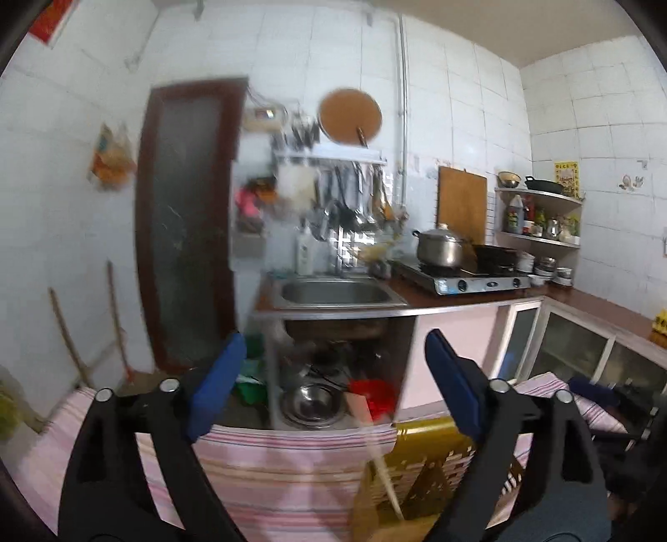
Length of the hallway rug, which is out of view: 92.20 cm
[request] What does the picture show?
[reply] A white-tiled kitchen with a sink, a stove and hanging utensils, seen past black gripper fingers over a striped cloth.
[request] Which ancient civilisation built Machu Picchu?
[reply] The Inca
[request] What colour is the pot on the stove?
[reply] The pot is silver.
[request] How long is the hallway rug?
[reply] 92.20 cm
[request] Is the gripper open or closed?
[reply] The gripper is open.
[request] How far away does the surface at column 522, row 185 sit from the point where this was shot in m?
[reply] 1.493m
